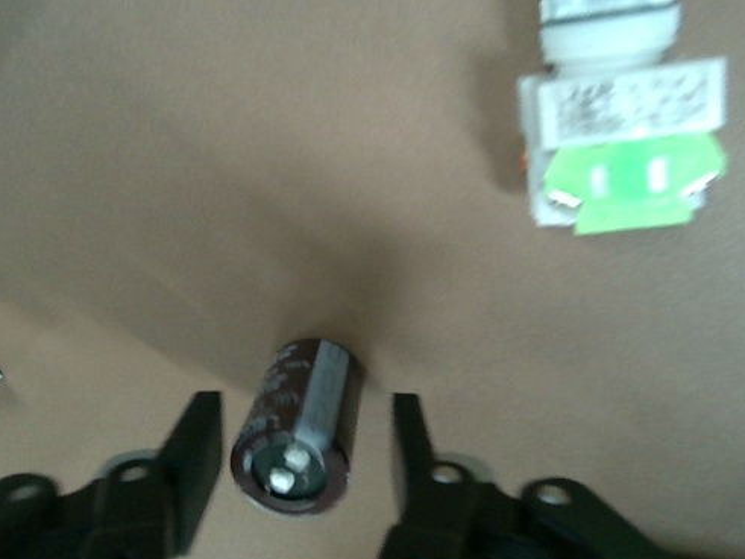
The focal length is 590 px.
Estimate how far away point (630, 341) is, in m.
0.163
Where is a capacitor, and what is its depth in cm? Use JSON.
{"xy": [293, 421], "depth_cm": 14.0}
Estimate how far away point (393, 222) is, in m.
0.162
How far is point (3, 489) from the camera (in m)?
0.106
